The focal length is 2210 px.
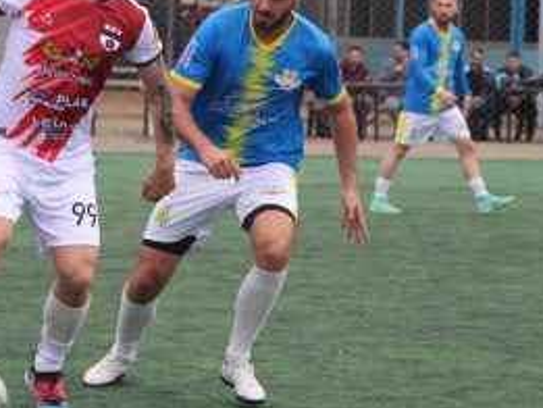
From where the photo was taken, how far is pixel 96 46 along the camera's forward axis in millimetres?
8107

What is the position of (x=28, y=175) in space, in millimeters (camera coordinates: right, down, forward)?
(-893, -103, 8079)

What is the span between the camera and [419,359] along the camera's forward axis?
1006 centimetres

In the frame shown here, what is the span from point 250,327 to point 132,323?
0.50 meters

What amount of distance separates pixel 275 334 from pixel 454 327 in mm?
973

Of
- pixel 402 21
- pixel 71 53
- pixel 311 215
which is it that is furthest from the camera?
pixel 402 21

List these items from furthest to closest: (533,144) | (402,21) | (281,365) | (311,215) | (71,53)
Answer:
(402,21) > (533,144) > (311,215) > (281,365) > (71,53)

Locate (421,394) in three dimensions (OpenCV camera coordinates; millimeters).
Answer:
(610, 776, 9051)

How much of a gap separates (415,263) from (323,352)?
4197 millimetres

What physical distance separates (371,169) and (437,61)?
576 cm

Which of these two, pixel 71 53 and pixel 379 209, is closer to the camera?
pixel 71 53

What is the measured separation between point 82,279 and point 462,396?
178 cm

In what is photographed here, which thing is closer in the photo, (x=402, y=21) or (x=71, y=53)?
(x=71, y=53)

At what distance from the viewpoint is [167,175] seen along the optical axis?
842cm

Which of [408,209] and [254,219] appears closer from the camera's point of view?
[254,219]

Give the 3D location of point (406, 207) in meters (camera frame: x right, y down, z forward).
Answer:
(1.16, 0.03, 18.99)

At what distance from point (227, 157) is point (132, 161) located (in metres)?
15.8

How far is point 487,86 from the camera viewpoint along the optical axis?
30.1 meters

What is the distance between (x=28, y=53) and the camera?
26.5 feet

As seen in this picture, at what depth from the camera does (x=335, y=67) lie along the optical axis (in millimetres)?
8926

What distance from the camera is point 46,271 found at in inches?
525

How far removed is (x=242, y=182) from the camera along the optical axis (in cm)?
892

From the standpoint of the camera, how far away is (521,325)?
37.3 ft
